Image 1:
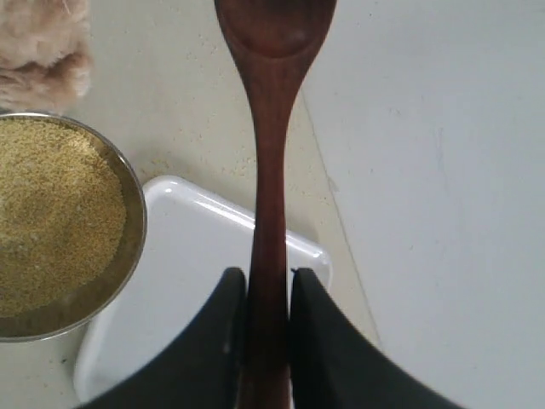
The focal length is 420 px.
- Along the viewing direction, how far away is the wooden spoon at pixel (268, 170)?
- Maybe 11.0 centimetres.
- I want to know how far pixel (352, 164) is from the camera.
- Depth: 51.5 centimetres.
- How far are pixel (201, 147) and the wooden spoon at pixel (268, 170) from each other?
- 31.4 centimetres
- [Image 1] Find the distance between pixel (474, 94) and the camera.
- Somewhere near 39.0 centimetres.
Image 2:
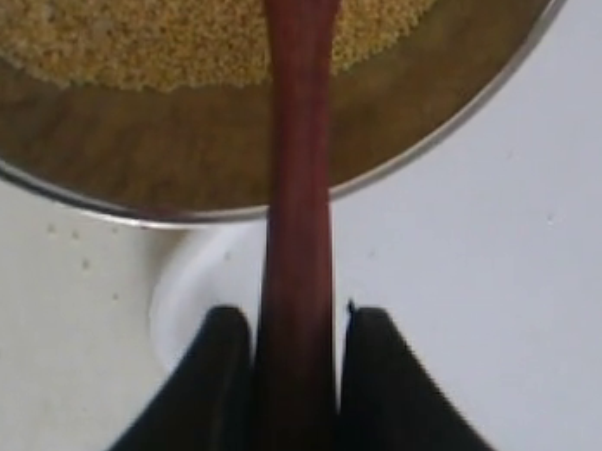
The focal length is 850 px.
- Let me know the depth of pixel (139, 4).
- Depth: 16.5 centimetres.
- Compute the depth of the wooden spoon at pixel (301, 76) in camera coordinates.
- About 11.7 centimetres.
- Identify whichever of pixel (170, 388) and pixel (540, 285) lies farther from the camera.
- Pixel (540, 285).
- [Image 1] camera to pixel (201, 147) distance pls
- 41.5 centimetres, roughly.
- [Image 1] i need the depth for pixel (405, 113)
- Roughly 44.4 centimetres from the viewpoint.
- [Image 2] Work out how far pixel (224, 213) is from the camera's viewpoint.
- I'd estimate 15.7 centimetres.
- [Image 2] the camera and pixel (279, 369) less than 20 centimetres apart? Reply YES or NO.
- YES
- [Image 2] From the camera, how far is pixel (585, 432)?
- Approximately 34.3 centimetres.
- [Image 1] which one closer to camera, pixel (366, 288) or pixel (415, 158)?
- I'd say pixel (415, 158).
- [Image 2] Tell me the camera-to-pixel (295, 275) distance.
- Somewhere near 10.8 centimetres.
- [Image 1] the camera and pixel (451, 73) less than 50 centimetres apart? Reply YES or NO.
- YES
